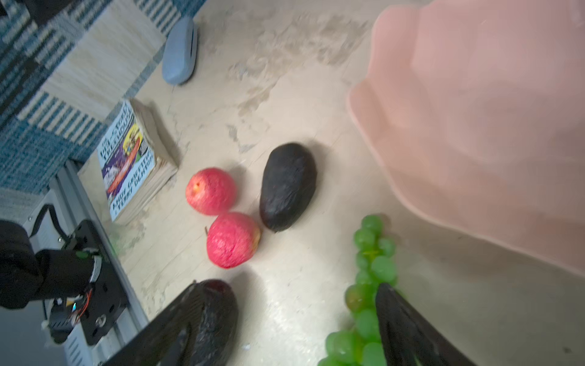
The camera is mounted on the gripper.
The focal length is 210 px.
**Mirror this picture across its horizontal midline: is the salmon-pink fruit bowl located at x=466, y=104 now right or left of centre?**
Right

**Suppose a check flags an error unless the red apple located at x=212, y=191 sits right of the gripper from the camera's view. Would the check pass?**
No

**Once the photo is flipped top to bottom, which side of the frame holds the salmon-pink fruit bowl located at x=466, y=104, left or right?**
Right

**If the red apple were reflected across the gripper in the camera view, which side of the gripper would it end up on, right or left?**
Right

